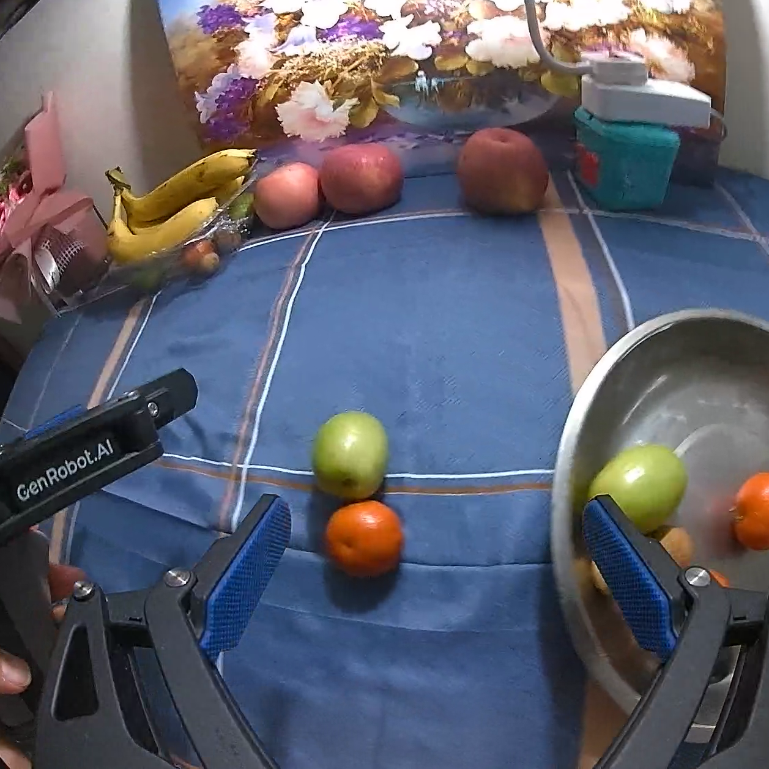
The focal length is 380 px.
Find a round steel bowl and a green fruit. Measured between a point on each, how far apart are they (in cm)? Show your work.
Round steel bowl: pixel (719, 386), depth ≈ 18.2 cm
Green fruit: pixel (352, 442), depth ≈ 16.4 cm
Gap in the image plane ≈ 21.3 cm
Depth gap = 18.2 − 16.4 = 1.8 cm
Distance = √(gap in the image plane² + depth gap²) = √(21.3² + 1.8²) = 21.4 cm
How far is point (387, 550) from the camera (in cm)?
15.2
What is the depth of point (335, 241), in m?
0.30
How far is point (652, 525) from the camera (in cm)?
13.6
